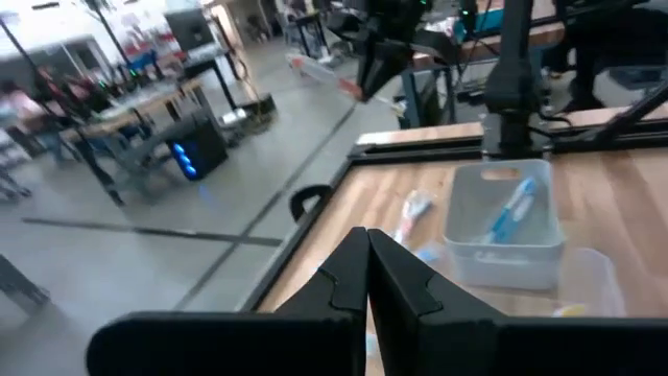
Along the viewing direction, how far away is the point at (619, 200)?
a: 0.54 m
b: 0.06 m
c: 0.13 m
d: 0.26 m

a: 0.54 m

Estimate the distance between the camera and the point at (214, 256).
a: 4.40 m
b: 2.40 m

b: 2.40 m

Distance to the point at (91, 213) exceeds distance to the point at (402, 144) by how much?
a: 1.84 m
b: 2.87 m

b: 2.87 m

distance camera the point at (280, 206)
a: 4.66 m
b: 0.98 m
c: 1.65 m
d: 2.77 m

d: 2.77 m

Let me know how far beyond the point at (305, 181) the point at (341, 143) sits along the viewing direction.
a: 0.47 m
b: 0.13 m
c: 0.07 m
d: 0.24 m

a: 0.47 m

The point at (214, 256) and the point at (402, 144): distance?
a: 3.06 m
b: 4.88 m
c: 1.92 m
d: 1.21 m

c: 1.92 m

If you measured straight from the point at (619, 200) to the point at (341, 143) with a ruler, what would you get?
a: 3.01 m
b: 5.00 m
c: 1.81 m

a: 3.01 m

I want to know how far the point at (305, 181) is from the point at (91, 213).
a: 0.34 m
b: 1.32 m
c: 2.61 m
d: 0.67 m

c: 2.61 m

